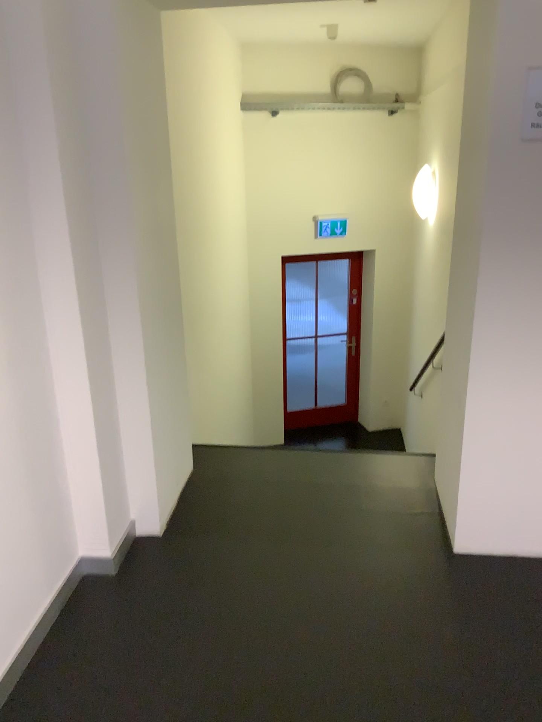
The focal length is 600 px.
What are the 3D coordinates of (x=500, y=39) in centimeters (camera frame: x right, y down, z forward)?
(72, -99, 188)

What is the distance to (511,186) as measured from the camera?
197cm

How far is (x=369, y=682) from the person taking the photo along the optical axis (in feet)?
6.08

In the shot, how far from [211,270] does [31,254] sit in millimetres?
2274

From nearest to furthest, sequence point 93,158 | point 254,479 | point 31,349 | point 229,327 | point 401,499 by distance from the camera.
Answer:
1. point 31,349
2. point 93,158
3. point 401,499
4. point 254,479
5. point 229,327

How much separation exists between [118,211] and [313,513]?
155cm

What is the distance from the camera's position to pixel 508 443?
2.26m

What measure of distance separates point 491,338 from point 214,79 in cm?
275

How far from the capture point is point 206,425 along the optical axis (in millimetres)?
4180

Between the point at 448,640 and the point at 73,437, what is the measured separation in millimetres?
1472

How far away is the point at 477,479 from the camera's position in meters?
2.33

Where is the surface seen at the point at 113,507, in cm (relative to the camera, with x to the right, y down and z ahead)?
(-63, 62, 240)

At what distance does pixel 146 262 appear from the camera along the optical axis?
2398 mm

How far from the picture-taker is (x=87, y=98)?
204 cm

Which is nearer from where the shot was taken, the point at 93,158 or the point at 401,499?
the point at 93,158

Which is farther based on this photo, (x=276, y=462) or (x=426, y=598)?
(x=276, y=462)

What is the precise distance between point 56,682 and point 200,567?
0.67 meters

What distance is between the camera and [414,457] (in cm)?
326

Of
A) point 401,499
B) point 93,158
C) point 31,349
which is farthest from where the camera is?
point 401,499

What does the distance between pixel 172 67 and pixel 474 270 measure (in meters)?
2.49

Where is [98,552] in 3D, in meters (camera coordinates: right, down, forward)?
(-0.66, 0.77, 2.32)

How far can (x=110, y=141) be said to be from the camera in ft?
7.04

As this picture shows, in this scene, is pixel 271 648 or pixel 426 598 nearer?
pixel 271 648
